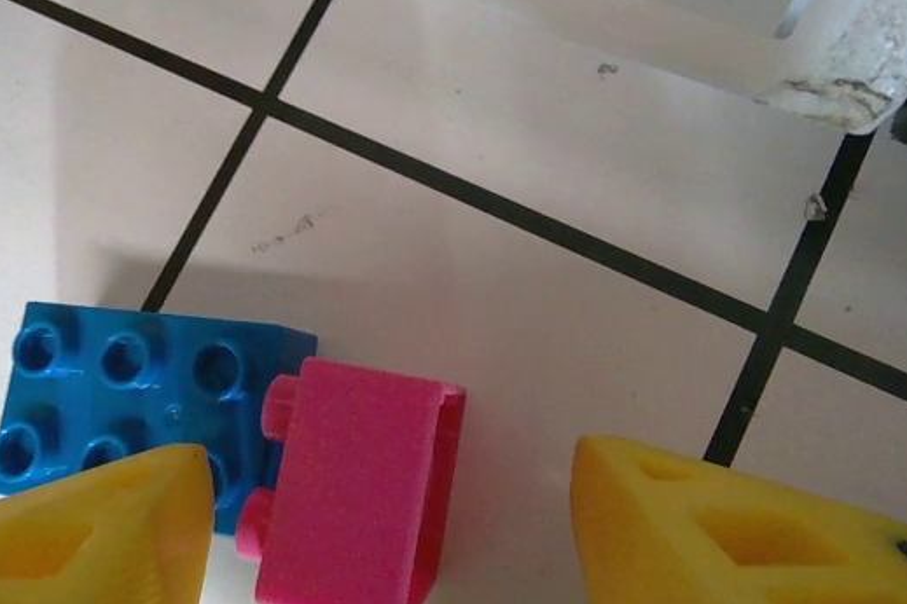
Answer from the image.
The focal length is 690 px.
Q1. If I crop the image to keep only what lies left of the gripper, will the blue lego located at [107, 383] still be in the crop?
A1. Yes

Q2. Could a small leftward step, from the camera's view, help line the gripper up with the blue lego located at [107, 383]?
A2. Yes

